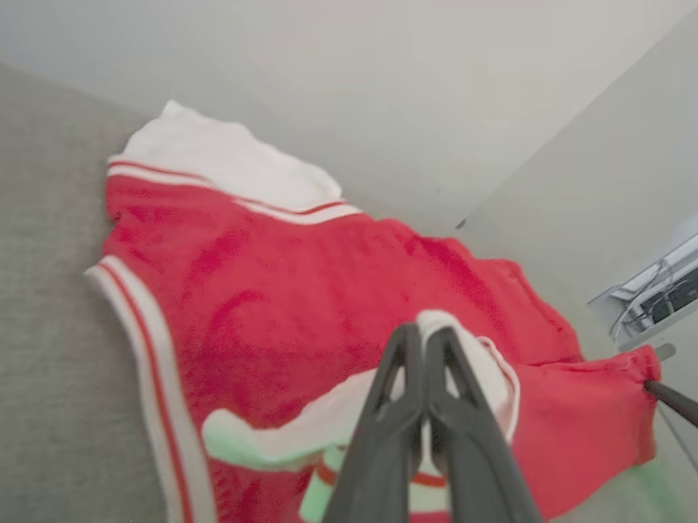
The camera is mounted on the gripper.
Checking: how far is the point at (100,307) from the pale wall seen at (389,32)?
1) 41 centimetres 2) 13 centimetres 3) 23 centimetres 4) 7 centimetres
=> 1
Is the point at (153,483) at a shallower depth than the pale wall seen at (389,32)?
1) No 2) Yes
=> 2
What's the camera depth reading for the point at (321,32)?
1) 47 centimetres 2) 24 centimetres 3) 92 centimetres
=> 1
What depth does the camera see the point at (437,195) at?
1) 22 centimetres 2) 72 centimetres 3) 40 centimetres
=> 2
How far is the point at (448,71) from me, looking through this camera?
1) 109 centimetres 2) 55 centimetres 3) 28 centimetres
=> 2
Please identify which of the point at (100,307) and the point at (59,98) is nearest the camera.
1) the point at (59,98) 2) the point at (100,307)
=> 2
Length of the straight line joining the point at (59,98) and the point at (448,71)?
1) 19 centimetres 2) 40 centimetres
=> 2
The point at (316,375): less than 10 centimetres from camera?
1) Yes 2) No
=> 2
